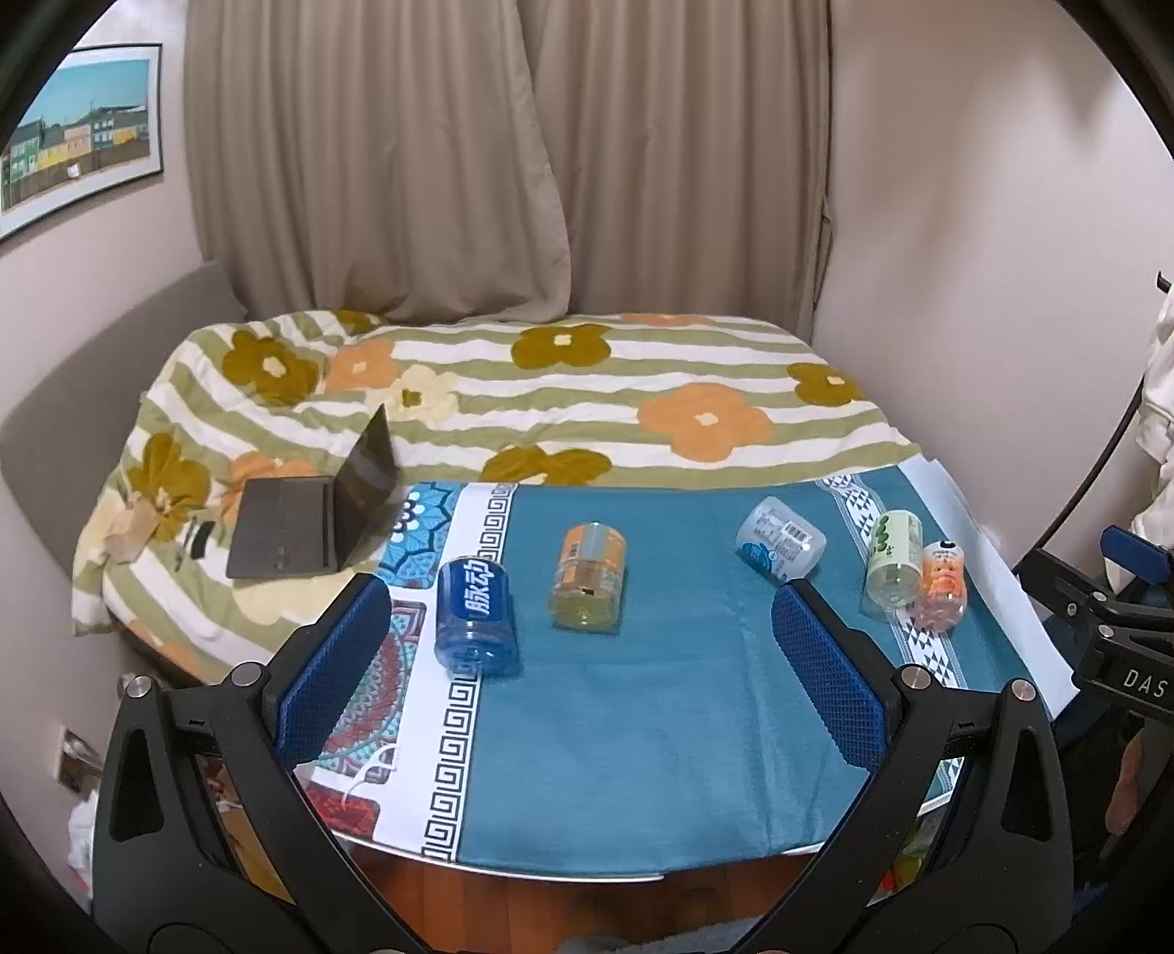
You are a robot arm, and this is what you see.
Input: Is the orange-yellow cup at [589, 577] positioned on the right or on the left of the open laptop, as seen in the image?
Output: right
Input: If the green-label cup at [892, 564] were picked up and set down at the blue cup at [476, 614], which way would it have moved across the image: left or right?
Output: left
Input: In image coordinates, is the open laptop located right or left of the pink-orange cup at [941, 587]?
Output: left
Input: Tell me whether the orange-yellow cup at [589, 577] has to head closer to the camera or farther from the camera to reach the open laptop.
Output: farther
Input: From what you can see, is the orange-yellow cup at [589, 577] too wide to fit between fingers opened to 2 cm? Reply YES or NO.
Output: YES
